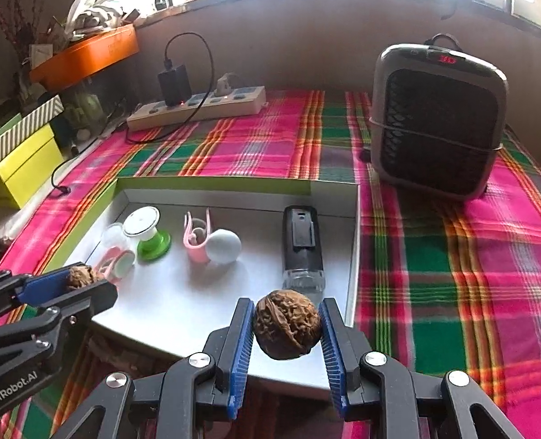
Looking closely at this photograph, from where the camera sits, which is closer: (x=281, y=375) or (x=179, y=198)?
(x=281, y=375)

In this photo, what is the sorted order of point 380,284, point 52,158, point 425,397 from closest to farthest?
point 425,397, point 380,284, point 52,158

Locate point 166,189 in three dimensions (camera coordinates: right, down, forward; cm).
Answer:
(-9.8, -2.9, 25.2)

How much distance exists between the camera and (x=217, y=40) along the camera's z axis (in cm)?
47.9

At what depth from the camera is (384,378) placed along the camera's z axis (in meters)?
0.065

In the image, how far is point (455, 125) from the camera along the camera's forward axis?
0.565ft

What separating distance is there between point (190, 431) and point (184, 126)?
0.438 metres

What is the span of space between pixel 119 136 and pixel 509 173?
2.068 feet

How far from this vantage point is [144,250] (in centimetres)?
21.9

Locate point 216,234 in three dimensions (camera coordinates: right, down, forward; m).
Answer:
(-0.038, 0.010, 0.193)

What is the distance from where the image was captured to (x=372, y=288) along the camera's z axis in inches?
6.86

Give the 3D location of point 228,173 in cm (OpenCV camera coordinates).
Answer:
(-4.5, -4.9, 29.2)

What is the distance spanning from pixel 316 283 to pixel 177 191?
0.510 ft

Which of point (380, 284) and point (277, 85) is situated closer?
point (380, 284)

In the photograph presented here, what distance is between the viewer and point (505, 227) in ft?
0.616

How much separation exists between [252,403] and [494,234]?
23.2 cm

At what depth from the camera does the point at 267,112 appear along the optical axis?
0.412 meters

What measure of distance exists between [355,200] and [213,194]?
12.0 centimetres

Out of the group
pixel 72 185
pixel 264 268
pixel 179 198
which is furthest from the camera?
pixel 72 185

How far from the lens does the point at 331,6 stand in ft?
1.250

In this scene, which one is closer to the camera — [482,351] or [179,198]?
[482,351]

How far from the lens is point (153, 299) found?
0.188 m

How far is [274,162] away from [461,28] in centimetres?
43.4
